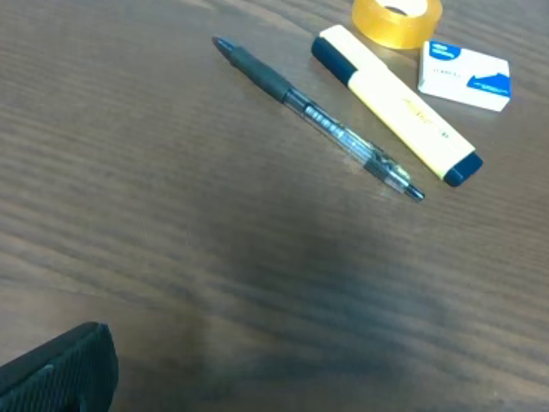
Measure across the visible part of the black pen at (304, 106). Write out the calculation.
Physical size ≈ 14.4 cm
Endpoints: (215, 37), (423, 198)
Apparent size = sqrt((423 - 215)^2 + (198 - 37)^2) = 263 px
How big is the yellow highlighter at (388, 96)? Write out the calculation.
Physical size ≈ 11.6 cm
Endpoints: (322, 31), (470, 176)
Apparent size = sqrt((470 - 322)^2 + (176 - 31)^2) = 207 px
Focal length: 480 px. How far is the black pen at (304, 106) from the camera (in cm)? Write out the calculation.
Distance = focal length * physical size / apparent size = 480 * 14.4 / 263 = 26.3 cm
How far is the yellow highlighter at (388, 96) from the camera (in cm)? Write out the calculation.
Distance = focal length * physical size / apparent size = 480 * 11.6 / 207 = 26.9 cm
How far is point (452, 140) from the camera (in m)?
0.251
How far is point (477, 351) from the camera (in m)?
0.207
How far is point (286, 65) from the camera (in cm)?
27.5
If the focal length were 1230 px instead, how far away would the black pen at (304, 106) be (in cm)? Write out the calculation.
Distance = focal length * physical size / apparent size = 1230 * 14.4 / 263 = 67.3 cm
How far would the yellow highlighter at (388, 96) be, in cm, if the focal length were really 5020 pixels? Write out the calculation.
Distance = focal length * physical size / apparent size = 5020 * 11.6 / 207 = 281.3 cm
